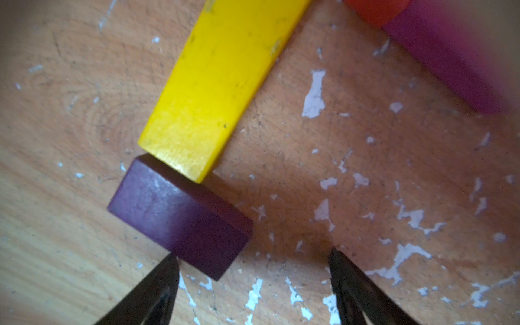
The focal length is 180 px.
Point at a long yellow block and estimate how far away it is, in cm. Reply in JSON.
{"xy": [241, 33], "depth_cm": 6.7}
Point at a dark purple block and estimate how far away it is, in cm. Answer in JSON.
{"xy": [166, 205], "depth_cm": 8.0}
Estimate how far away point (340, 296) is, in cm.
8.7
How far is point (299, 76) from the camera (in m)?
0.08
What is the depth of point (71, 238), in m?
0.10
